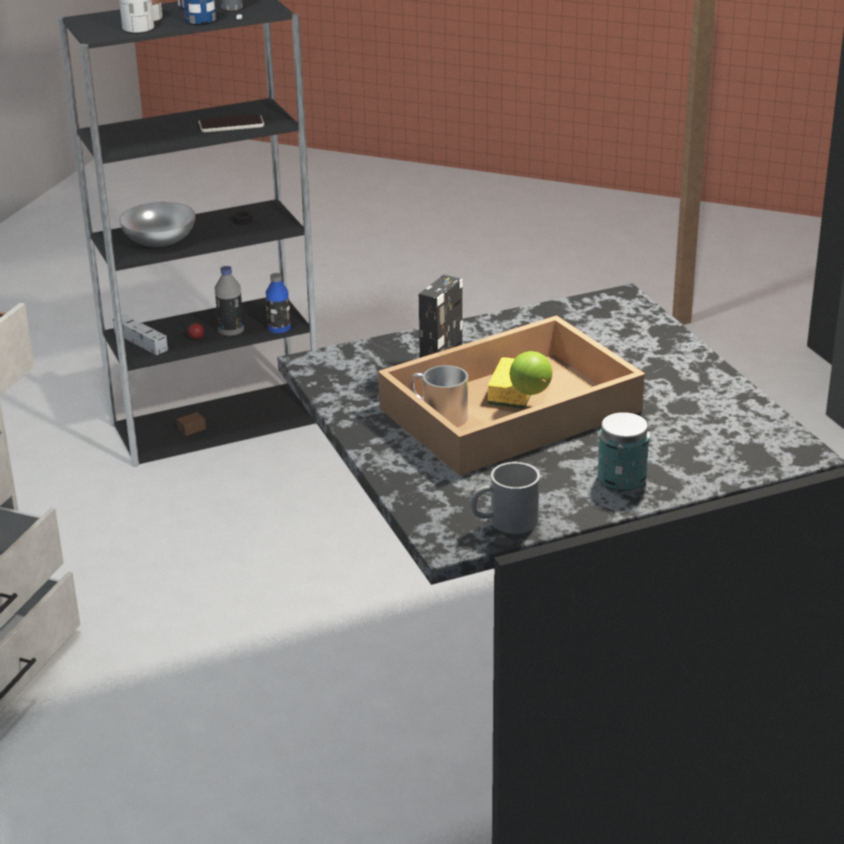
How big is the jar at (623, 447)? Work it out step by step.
Physical span: about 12.4 cm
Endpoints: (621, 490), (625, 413)
Span in pixels = sqrt((625 - 621)^2 + (490 - 413)^2) = 77 px
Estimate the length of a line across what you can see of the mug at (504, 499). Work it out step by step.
Physical span: about 10.8 cm
Endpoints: (504, 463), (504, 532)
Span in pixels = 532 - 463 = 69 px
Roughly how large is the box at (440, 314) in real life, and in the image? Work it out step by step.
Physical span: about 13.2 cm
Endpoints: (440, 277), (440, 351)
Span in pixels = 351 - 277 = 74 px
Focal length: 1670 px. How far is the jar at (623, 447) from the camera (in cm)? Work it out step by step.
Depth = focal length * physical span / span in pixels = 1670 * 12.4 / 77 = 268.9 cm
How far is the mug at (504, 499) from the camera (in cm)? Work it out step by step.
Depth = focal length * physical span / span in pixels = 1670 * 10.8 / 69 = 261.4 cm
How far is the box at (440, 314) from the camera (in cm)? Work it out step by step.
Depth = focal length * physical span / span in pixels = 1670 * 13.2 / 74 = 297.9 cm
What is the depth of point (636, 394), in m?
2.897
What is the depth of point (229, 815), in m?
3.345
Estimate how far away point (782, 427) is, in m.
2.870
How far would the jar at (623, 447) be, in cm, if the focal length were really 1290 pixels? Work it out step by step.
Depth = focal length * physical span / span in pixels = 1290 * 12.4 / 77 = 207.7 cm
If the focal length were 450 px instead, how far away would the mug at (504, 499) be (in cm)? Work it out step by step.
Depth = focal length * physical span / span in pixels = 450 * 10.8 / 69 = 70.4 cm
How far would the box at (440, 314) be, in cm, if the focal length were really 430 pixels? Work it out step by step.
Depth = focal length * physical span / span in pixels = 430 * 13.2 / 74 = 76.7 cm
